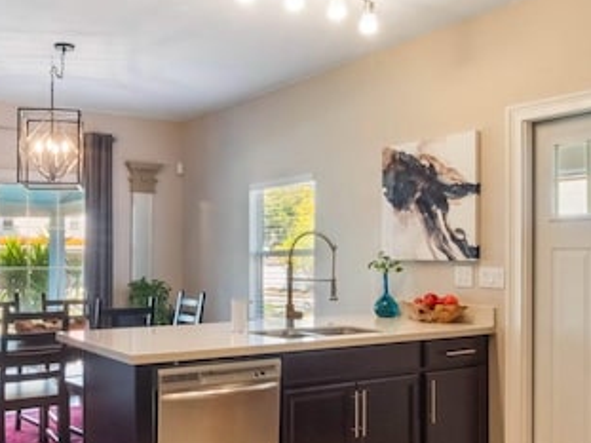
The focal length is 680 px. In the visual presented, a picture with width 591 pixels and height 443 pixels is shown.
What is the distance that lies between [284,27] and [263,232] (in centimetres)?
213

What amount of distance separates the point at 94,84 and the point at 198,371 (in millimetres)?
3419

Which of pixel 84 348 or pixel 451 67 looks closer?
pixel 84 348

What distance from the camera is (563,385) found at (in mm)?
3729

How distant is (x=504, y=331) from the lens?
3.89 meters

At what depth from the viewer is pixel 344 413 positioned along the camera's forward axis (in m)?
3.30

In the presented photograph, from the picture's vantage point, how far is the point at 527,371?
3825 millimetres

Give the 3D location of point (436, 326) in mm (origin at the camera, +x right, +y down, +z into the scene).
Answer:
(776, 590, 3890)

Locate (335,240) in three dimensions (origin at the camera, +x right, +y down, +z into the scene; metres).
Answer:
(0.28, 0.14, 5.02)

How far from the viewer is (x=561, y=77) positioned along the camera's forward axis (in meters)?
3.69

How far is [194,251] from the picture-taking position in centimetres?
667

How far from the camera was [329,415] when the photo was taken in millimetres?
3240

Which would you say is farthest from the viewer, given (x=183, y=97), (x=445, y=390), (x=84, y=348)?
(x=183, y=97)

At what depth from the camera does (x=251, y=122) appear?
19.6ft

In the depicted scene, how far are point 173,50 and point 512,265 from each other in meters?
2.56

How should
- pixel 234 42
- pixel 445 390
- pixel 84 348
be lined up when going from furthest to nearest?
1. pixel 234 42
2. pixel 445 390
3. pixel 84 348

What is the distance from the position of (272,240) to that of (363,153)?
1.35m

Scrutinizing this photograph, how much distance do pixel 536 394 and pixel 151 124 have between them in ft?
14.7

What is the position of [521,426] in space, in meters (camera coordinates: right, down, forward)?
(1.21, 1.12, 3.80)

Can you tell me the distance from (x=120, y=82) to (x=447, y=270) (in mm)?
2978

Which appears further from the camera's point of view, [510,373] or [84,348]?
[510,373]

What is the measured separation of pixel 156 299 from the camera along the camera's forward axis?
6320 millimetres

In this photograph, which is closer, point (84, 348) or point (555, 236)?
point (84, 348)
